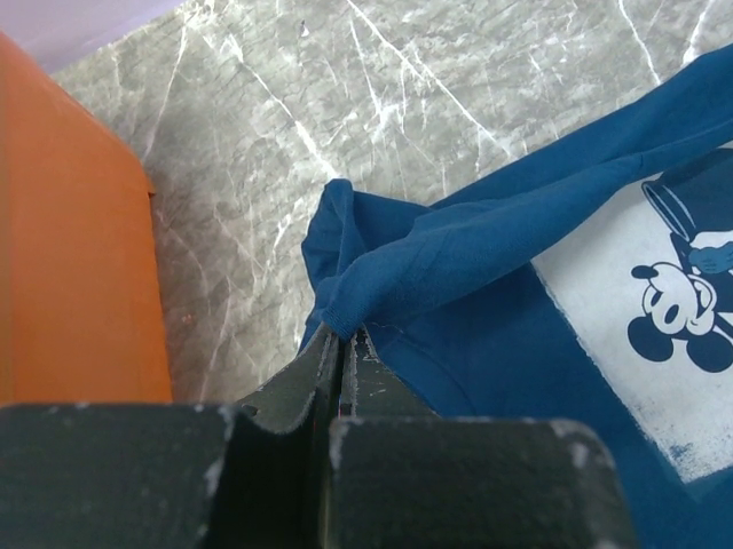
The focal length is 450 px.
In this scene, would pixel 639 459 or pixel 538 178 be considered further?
pixel 538 178

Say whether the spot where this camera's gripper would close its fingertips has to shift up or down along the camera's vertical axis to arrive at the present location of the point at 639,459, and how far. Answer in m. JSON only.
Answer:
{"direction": "down", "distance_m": 0.089}

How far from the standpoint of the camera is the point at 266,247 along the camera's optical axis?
1.094ft

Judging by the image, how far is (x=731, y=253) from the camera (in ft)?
0.920

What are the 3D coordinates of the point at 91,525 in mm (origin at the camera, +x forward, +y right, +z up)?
(29, -18, -16)

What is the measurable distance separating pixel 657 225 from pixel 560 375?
0.119 meters

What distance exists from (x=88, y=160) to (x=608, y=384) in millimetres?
349

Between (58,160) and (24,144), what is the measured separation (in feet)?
0.083

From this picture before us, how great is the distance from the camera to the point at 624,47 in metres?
0.325

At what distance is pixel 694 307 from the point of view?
277 millimetres

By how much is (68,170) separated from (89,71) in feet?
0.684

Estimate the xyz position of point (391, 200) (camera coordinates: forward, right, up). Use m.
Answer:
(0.310, 0.018, 0.053)

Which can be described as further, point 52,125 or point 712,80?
point 712,80

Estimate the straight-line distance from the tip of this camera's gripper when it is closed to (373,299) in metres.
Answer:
0.015

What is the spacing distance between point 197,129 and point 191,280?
0.128 m

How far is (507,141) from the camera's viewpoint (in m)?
0.323

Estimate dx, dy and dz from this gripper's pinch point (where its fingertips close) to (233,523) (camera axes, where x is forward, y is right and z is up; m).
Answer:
(-0.110, -0.006, -0.004)

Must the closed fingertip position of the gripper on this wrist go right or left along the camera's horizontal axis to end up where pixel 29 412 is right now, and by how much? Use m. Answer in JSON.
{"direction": "left", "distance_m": 0.020}

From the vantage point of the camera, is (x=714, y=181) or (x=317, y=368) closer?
(x=317, y=368)

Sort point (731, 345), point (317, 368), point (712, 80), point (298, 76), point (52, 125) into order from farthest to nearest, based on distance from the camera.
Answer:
point (298, 76)
point (712, 80)
point (731, 345)
point (52, 125)
point (317, 368)

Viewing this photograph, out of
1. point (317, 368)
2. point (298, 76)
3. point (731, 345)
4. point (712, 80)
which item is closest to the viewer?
point (317, 368)

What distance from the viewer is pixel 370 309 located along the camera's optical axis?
152 millimetres

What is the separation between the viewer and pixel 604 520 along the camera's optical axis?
1.14 inches

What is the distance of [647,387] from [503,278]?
10.7 centimetres

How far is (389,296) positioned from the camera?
0.165 meters

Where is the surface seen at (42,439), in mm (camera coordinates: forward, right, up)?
(32, -23, -12)

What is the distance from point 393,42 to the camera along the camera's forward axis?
35.6 cm
